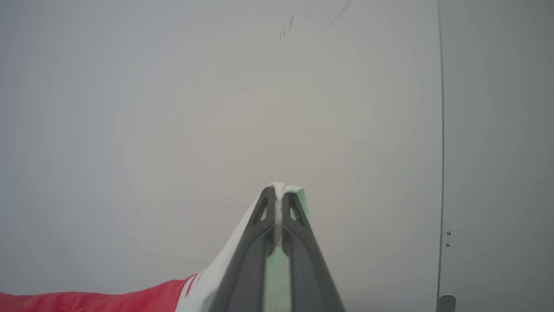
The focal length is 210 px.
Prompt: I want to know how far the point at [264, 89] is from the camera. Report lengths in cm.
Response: Around 41.2cm.

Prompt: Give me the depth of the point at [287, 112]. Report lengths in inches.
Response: Around 16.2in.

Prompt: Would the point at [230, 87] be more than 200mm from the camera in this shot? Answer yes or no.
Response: Yes.

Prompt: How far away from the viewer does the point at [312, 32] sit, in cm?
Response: Around 40.1cm.

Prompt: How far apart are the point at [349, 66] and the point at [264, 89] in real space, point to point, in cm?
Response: Around 16.4cm.

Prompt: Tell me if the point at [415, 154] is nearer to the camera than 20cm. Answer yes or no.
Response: No.

